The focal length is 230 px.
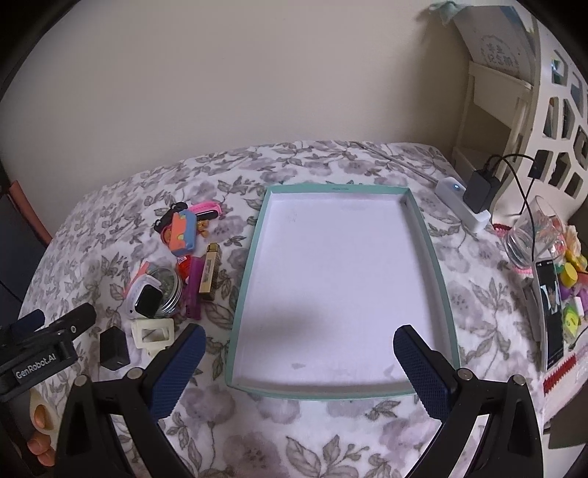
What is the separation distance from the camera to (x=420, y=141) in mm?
485

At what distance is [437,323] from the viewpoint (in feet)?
0.716

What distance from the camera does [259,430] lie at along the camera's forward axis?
175mm

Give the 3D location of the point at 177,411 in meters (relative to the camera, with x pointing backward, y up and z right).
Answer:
(-0.185, -0.171, -0.135)

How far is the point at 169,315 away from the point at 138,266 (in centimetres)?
13.6

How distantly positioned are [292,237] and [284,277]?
0.216 ft

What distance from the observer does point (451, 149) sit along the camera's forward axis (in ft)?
1.592

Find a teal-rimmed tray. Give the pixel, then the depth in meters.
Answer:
(250, 257), 0.266 meters

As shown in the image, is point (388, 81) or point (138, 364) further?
point (388, 81)

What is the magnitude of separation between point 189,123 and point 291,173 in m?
0.337

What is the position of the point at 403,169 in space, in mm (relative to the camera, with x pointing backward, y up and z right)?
(-403, 185, 216)

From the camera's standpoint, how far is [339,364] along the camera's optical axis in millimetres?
209

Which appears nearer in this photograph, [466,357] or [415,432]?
[415,432]

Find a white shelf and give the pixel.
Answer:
(493, 103)

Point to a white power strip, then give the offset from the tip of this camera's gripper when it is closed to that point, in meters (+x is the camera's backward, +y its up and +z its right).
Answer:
(459, 204), offset (-0.176, 0.129, 0.274)

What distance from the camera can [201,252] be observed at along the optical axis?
12.63 inches

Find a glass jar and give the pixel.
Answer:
[519, 244]

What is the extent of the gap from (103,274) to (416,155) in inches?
28.37

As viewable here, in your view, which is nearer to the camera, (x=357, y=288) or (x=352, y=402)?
(x=352, y=402)

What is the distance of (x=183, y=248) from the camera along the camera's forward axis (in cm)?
27.6

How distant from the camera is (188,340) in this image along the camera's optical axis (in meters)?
0.087

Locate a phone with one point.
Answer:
[551, 313]
